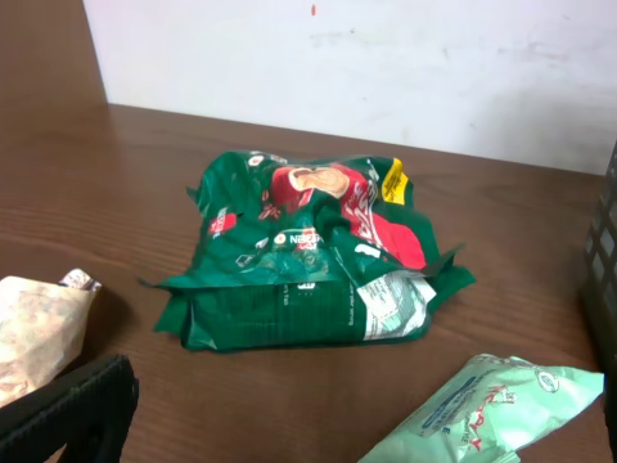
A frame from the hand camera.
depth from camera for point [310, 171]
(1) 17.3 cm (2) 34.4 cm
2
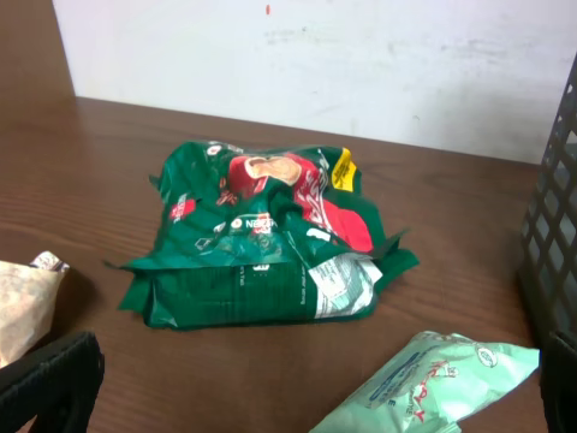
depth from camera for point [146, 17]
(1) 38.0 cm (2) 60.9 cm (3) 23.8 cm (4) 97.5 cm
2
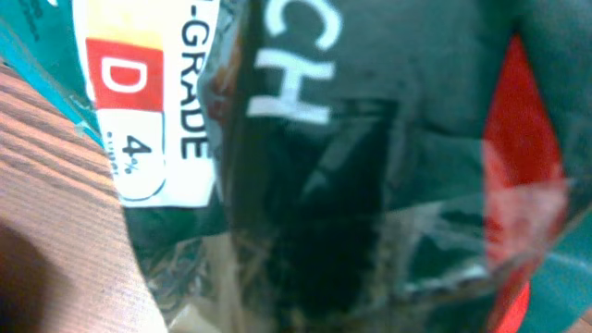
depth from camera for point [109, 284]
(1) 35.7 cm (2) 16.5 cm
2
